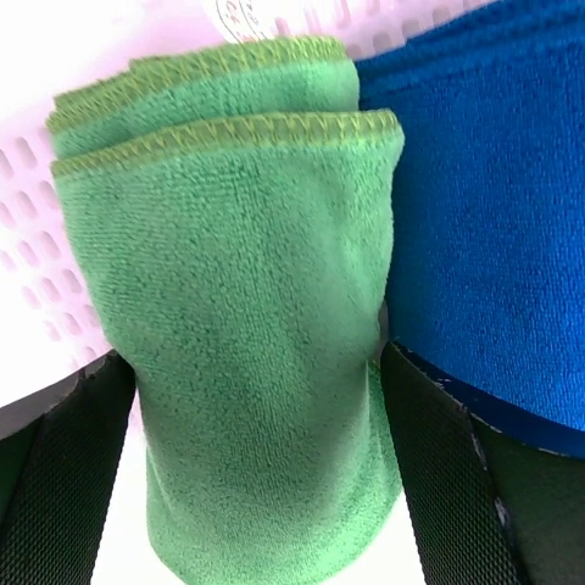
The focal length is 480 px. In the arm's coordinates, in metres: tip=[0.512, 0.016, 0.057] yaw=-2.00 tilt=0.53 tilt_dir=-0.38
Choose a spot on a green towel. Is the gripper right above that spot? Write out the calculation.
Green towel: at (234, 305)
Where the gripper would land: (258, 344)
Offset right in the picture ≈ -0.004 m
Offset up in the picture ≈ 0.026 m
Picture right, in the arm's axes = (cos(yaw), sin(yaw)) = (cos(-2.00), sin(-2.00)) = (-0.416, -0.909)
Picture up, in the arm's axes = (-sin(yaw), cos(yaw)) = (0.909, -0.416)
Move = offset right × picture right + offset up × picture up = -0.004 × (-0.416, -0.909) + 0.026 × (0.909, -0.416) = (0.025, -0.007) m
Target = tip + move = (0.512, 0.016) + (0.025, -0.007) = (0.537, 0.009) m
Distance to move = √(0.025² + (-0.007)²) = 0.026 m
Lined up (within 0.02 m)? 0.026 ≥ 0.02, so no
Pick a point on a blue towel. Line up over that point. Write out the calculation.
Blue towel: at (514, 207)
Where the gripper would land: (258, 344)
Offset right in the picture ≈ 0.062 m
Offset up in the picture ≈ 0.046 m
Picture right, in the arm's axes = (cos(yaw), sin(yaw)) = (cos(-2.00), sin(-2.00)) = (-0.416, -0.909)
Picture up, in the arm's axes = (-sin(yaw), cos(yaw)) = (0.909, -0.416)
Move = offset right × picture right + offset up × picture up = 0.062 × (-0.416, -0.909) + 0.046 × (0.909, -0.416) = (0.016, -0.075) m
Target = tip + move = (0.512, 0.016) + (0.016, -0.075) = (0.528, -0.059) m
Distance to move = √(0.016² + (-0.075)²) = 0.077 m
Lined up to begin with (within 0.02 m)? 0.077 ≥ 0.02, so no
